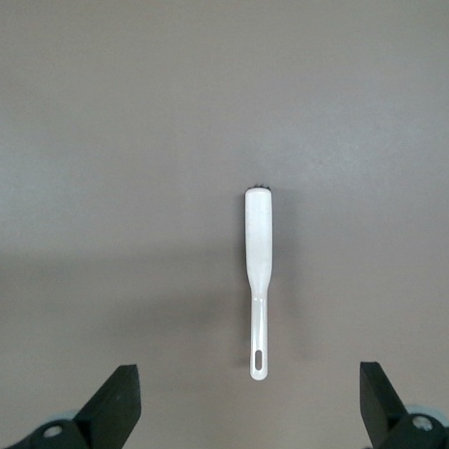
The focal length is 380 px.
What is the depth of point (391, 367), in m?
0.620
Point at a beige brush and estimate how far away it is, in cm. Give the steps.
Position in the image: (259, 269)
Edges: (258, 186), (258, 379)
Span in the image = 379 - 186 = 193 px
Physical span: about 28.1 cm
Depth = focal length * physical span / span in the image = 380 * 28.1 / 193 = 55.3 cm
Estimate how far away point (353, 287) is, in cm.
60.6
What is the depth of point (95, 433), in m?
0.115
